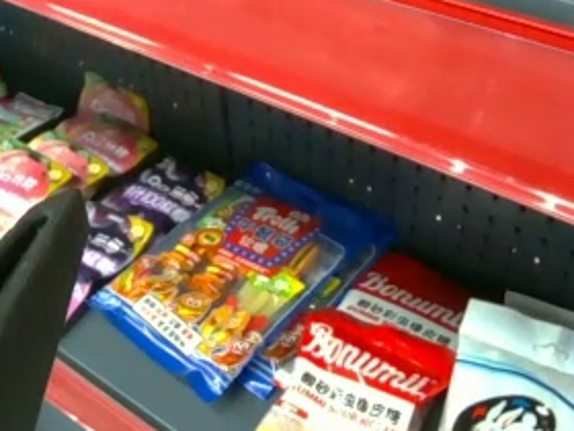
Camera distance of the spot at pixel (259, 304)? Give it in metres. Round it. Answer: 0.60 meters
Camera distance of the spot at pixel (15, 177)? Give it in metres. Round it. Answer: 0.73 meters
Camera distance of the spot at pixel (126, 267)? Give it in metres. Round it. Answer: 0.63 meters
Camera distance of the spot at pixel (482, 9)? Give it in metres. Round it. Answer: 0.16 meters
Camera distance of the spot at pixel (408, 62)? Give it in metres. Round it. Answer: 0.17 meters
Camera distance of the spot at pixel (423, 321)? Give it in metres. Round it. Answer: 0.59 meters
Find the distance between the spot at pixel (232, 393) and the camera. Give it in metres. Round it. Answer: 0.56 meters
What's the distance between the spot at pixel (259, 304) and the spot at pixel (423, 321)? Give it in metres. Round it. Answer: 0.14 meters
